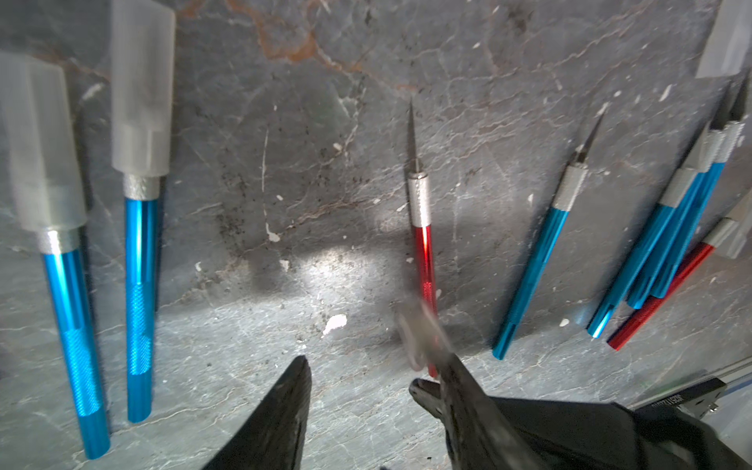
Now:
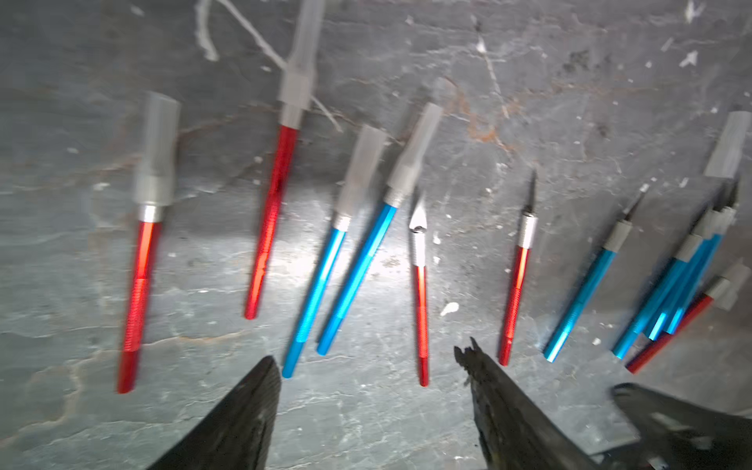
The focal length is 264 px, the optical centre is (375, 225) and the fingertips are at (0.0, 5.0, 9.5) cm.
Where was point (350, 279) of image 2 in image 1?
[129, 315]
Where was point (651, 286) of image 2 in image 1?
[630, 245]
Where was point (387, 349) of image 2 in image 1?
[256, 388]
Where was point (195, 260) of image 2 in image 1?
out of view
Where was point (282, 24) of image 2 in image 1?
out of view
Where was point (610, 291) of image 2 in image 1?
[573, 260]
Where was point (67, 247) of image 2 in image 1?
out of view
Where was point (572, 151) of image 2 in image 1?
[471, 61]
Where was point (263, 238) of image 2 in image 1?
out of view
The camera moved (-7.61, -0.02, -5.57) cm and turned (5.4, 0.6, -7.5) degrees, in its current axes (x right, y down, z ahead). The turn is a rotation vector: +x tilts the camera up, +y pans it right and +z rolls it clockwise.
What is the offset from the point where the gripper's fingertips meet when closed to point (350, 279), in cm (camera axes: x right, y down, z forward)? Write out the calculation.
In image 1: (129, 315)
Lens distortion: small
With the camera's turn undone = (129, 315) rotated by (-5.4, -0.6, 7.5) degrees = (104, 310)
Shift in x = 104 - 350 = -246 px
Pixels from centre = 104 - 375 = -271 px
Depth = (focal length * move right - pixels from centre * move ahead) / shift = (264 * (-7.61) - (-271) * (-5.57)) / (-246) = (-2009.04 - 1509.47) / (-246) = -3518.51 / (-246) = 14.3 cm
Right of the camera ~ -1.4 cm
Down from the camera ~ 2.7 cm
From the fingertips = (right, down, depth) - fingertips = (-1.4, 2.7, 14.3) - (0.0, 5.0, 9.5) = (-1.4, -2.3, 4.8) cm
Between the fingers? no
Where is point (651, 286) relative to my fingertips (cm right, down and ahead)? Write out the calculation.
In image 1: (630, 245)
Lens distortion: small
With the camera's turn undone = (630, 245) rotated by (-5.4, -0.6, 7.5) degrees = (623, 303)
Shift in x = 623 - 651 = -28 px
Pixels from centre = 623 - 375 = 248 px
Depth = (focal length * move right - pixels from centre * move ahead) / shift = (264 * (-7.61) - 248 * (-5.57)) / (-28) = (-2009.04 - (-1381.36)) / (-28) = -627.68 / (-28) = 22.4 cm
Right of the camera ~ 23.5 cm
Down from the camera ~ 5.0 cm
From the fingertips = (right, down, depth) - fingertips = (23.5, 5.0, 22.4) - (0.0, 5.0, 9.5) = (23.5, 0.0, 12.9) cm
Between the fingers? no
